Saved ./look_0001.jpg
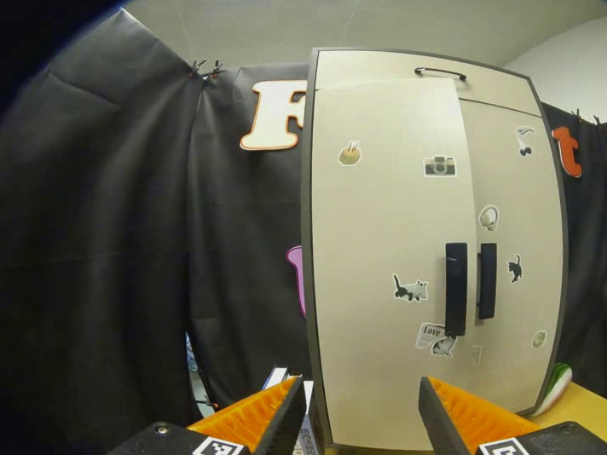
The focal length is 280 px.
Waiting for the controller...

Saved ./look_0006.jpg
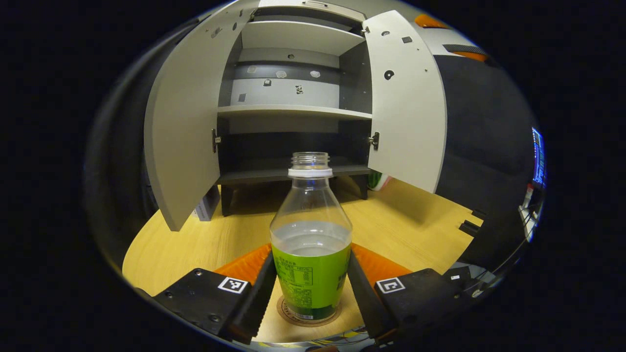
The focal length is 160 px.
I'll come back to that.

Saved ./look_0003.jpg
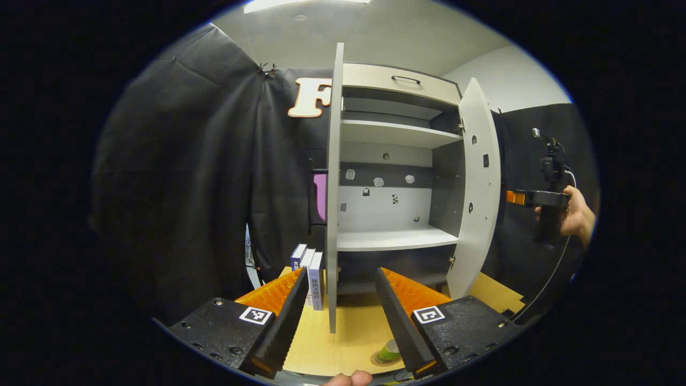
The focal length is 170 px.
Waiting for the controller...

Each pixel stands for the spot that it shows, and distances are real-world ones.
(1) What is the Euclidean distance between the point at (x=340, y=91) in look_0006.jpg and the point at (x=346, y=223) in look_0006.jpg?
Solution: 28.7in
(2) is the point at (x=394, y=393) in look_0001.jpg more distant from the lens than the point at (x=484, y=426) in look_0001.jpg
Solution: yes
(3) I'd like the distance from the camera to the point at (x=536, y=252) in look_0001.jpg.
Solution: 13.7in
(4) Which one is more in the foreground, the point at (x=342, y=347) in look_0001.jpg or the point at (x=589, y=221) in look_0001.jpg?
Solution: the point at (x=342, y=347) in look_0001.jpg
